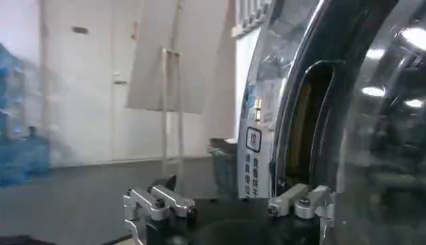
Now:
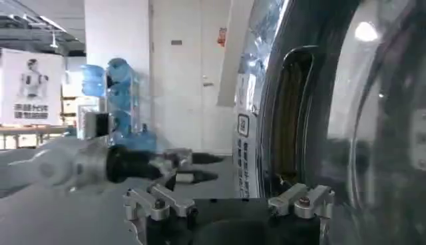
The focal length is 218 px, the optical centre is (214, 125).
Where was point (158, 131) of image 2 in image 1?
[52, 136]
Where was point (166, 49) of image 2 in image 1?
[65, 36]
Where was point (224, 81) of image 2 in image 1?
[134, 80]
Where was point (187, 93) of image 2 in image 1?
[93, 91]
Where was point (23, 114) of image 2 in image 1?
out of view
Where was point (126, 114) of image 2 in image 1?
[2, 113]
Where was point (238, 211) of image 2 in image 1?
on the gripper
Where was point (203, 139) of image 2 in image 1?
[113, 145]
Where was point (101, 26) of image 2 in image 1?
out of view
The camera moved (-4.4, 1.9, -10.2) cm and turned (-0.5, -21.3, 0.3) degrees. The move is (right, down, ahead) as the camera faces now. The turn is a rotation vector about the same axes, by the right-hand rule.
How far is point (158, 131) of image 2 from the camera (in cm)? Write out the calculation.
Same point in image 1: (52, 136)
Lens distortion: small
Without the rotation = (52, 136) rotated by (0.5, 21.3, -0.3) degrees = (154, 133)
Shift in x = 154 - 158 = -4 px, too small to triangulate
Estimated depth ≈ 338.2 cm
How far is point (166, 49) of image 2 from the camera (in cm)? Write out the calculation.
Same point in image 1: (65, 36)
Lens distortion: small
Without the rotation = (65, 36) rotated by (0.5, 21.3, -0.3) degrees = (163, 48)
Shift in x = 163 - 166 = -3 px, too small to triangulate
Estimated depth ≈ 331.3 cm
